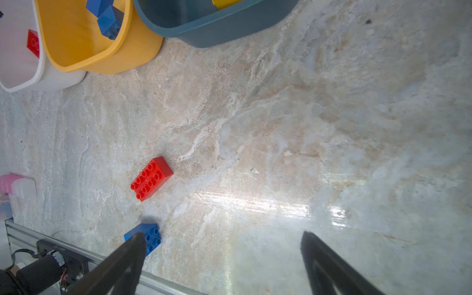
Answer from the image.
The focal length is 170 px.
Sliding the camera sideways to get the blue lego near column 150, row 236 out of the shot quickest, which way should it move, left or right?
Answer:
right
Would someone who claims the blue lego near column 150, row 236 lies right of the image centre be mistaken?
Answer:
yes
